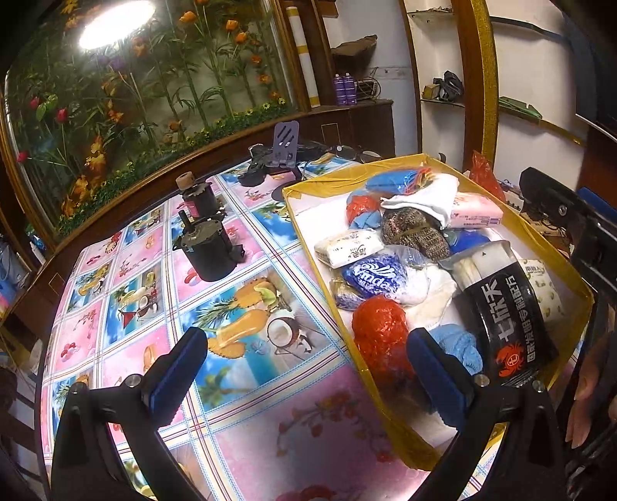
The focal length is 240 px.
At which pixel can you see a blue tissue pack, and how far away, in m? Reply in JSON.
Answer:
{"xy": [372, 276], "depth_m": 0.175}

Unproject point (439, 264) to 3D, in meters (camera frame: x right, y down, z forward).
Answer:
(0.114, 0.004, 0.183)

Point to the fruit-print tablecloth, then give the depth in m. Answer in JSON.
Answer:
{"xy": [154, 308], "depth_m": 0.264}

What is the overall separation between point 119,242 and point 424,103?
4.695 ft

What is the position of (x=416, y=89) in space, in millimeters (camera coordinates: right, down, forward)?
(566, -881, 903)

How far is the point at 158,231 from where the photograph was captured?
16.97 inches

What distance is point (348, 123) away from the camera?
1294 millimetres

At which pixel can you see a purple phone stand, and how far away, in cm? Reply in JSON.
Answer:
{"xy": [285, 144], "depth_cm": 36.4}

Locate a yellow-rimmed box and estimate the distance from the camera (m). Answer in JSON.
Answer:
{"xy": [316, 185], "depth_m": 0.315}

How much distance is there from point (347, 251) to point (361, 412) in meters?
0.128

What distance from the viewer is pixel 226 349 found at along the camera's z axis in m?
0.206

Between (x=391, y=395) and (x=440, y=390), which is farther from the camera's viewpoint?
(x=391, y=395)

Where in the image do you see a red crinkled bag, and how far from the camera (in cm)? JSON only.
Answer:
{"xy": [380, 333], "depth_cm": 13.7}

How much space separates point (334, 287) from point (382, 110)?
1608 millimetres

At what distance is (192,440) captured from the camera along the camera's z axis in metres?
0.139

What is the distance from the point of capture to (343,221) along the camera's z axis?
0.283 meters

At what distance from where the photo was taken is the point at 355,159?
18.34 inches

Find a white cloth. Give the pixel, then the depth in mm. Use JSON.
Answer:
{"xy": [424, 194], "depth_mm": 210}

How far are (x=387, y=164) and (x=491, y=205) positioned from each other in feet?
0.564

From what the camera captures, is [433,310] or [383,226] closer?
[433,310]

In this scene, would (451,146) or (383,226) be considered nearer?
(383,226)

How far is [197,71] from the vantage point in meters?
0.900

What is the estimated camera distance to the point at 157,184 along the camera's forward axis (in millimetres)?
1032
